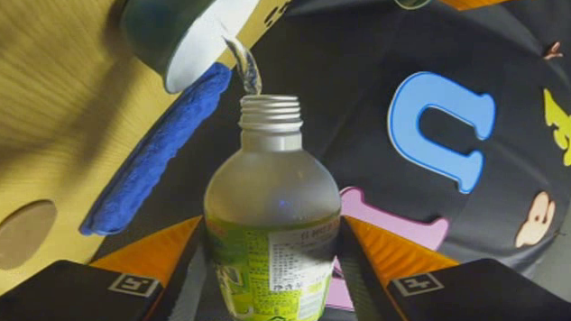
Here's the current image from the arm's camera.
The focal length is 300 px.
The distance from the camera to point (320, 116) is 58.1 cm.
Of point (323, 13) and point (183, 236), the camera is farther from point (323, 13).
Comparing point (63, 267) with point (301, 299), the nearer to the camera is point (63, 267).
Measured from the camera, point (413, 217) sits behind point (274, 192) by 43.7 cm.
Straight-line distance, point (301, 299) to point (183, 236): 6.6 cm.
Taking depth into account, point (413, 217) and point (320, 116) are 31.2 cm apart.
